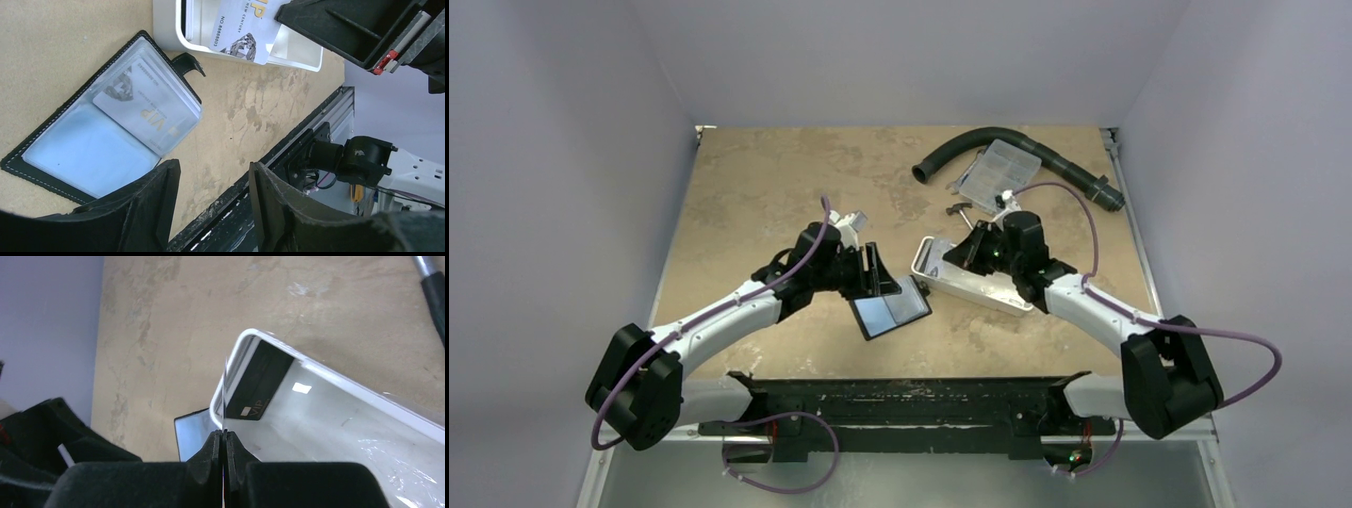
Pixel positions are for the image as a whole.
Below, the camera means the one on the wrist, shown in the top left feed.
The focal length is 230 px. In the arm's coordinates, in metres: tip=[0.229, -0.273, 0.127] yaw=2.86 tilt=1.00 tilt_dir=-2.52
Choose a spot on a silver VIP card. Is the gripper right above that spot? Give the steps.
Silver VIP card: pixel (149, 112)
Going straight down, the gripper lands at: (146, 142)
Offset right in the picture ≈ 0.000 m
Offset up in the picture ≈ 0.029 m
Picture right, in the arm's axes = (cos(yaw), sin(yaw)) = (cos(2.86), sin(2.86)) = (-0.961, 0.278)
Picture up, in the arm's axes = (-sin(yaw), cos(yaw)) = (-0.278, -0.961)
Move = offset right · picture right + offset up · picture up = 0.000 · (-0.961, 0.278) + 0.029 · (-0.278, -0.961) = (-0.008, -0.028) m
Target = tip + move = (0.229, -0.273) + (-0.008, -0.028) = (0.221, -0.301) m
Distance to move = √((-0.008)² + (-0.028)²) = 0.029 m
Lined up (within 0.02 m)? 0.029 ≥ 0.02, so no
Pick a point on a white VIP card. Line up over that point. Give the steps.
White VIP card: pixel (244, 26)
Going straight down, the gripper lands at: (146, 142)
Offset right in the picture ≈ 0.051 m
Offset up in the picture ≈ 0.102 m
Picture right, in the arm's axes = (cos(yaw), sin(yaw)) = (cos(2.86), sin(2.86)) = (-0.961, 0.278)
Picture up, in the arm's axes = (-sin(yaw), cos(yaw)) = (-0.278, -0.961)
Move = offset right · picture right + offset up · picture up = 0.051 · (-0.961, 0.278) + 0.102 · (-0.278, -0.961) = (-0.077, -0.084) m
Target = tip + move = (0.229, -0.273) + (-0.077, -0.084) = (0.152, -0.357) m
Distance to move = √((-0.077)² + (-0.084)²) = 0.114 m
Lined up to begin with (within 0.02 m)? 0.114 ≥ 0.02, so no
